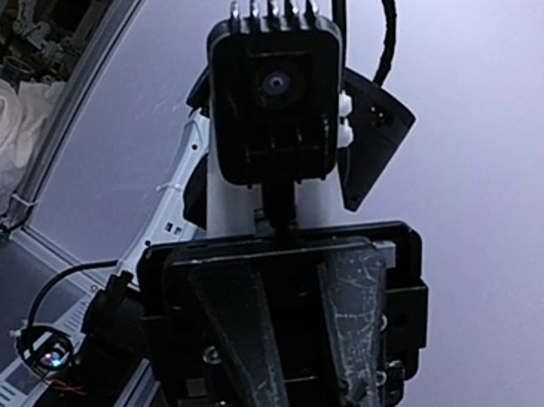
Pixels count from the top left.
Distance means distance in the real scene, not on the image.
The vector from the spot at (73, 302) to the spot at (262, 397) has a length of 60.5 centimeters.
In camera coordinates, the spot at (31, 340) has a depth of 53.1 centimeters.
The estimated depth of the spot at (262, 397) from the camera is 12.1 centimeters.
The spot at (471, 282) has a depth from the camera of 70.2 centimeters.
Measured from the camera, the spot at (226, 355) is 13.4 centimeters away.
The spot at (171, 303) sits 16.2 centimeters from the camera.
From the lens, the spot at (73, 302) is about 65.4 centimeters away.
